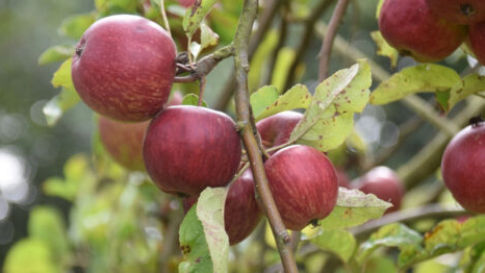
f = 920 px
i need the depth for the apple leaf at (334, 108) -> About 61.5 centimeters
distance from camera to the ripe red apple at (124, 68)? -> About 60.2 centimeters
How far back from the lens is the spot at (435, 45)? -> About 67.5 centimeters
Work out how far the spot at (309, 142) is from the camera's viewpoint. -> About 62.1 centimeters
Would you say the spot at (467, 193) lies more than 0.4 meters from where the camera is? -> Yep
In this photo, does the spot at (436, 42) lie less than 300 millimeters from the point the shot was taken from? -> Nope
